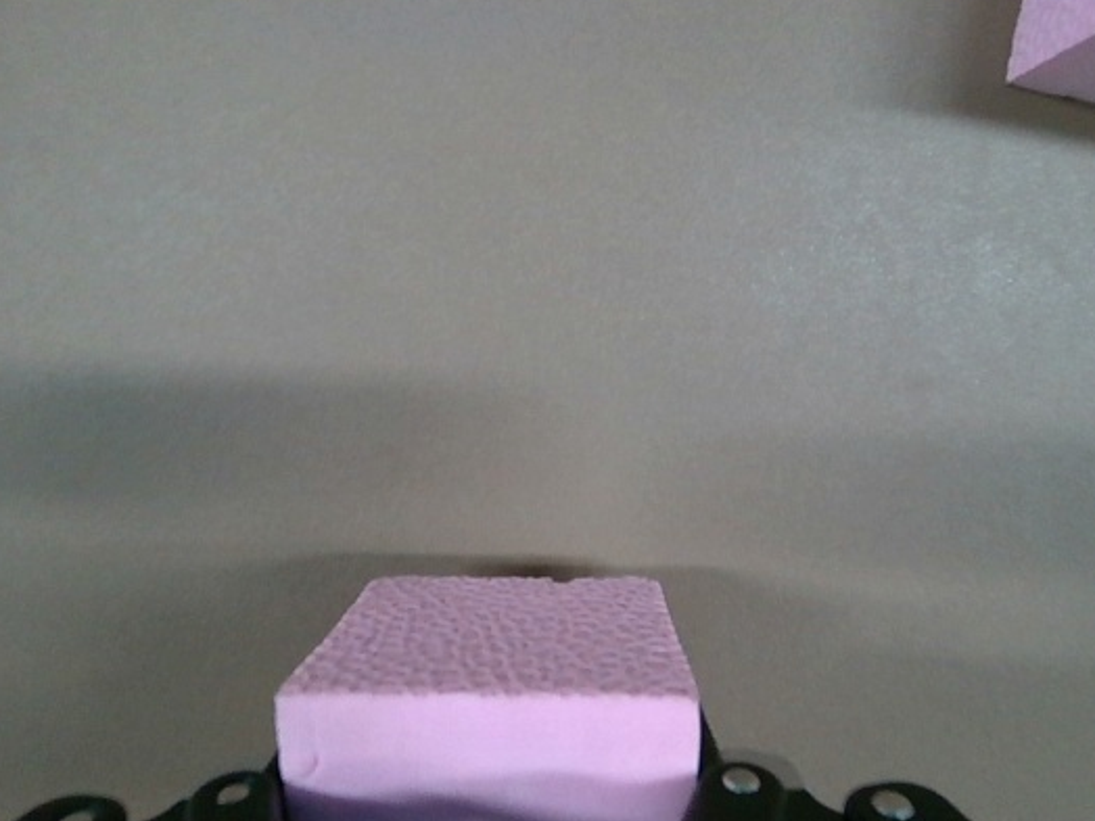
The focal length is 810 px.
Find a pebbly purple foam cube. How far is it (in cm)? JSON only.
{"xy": [490, 736], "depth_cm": 11.4}
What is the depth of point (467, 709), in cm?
11.3
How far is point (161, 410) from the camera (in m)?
0.203
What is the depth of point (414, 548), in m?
0.204
